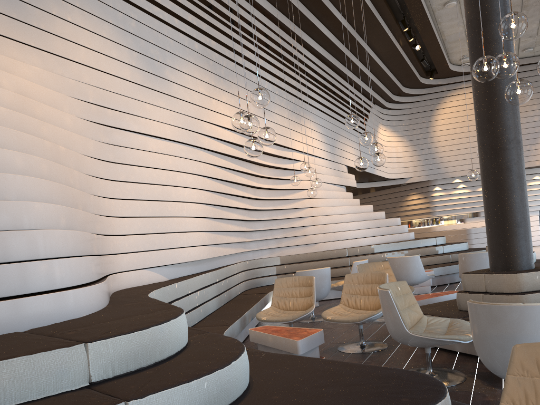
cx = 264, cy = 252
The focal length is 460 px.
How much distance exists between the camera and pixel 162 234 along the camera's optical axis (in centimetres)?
515

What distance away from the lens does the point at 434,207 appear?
16555mm

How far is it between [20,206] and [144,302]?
0.94m

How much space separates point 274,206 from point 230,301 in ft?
7.74

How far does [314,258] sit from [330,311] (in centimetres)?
427

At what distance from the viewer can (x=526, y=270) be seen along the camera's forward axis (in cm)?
418

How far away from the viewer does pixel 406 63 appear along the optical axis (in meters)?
13.1

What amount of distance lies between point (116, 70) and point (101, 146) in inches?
35.7

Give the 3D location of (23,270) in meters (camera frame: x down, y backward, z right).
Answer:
(0.09, -2.48, -1.28)

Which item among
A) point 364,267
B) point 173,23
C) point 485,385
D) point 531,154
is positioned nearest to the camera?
point 485,385

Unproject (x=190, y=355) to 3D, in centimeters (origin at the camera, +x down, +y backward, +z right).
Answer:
(48, -217, -35)

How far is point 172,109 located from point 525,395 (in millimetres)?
4888

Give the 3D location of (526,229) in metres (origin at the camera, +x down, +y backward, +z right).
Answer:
(-0.22, -4.24, 2.39)

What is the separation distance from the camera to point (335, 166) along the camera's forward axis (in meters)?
10.8

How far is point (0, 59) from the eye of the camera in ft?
11.7

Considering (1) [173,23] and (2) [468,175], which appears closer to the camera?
(1) [173,23]

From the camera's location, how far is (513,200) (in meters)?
4.22

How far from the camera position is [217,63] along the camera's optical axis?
257 inches

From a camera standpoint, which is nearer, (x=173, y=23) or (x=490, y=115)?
(x=490, y=115)

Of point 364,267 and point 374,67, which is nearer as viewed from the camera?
point 364,267

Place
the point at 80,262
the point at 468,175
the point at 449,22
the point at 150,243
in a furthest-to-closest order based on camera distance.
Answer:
the point at 449,22 → the point at 468,175 → the point at 150,243 → the point at 80,262

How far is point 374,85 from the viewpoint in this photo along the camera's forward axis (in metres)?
13.6

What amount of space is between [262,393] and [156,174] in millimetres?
3623
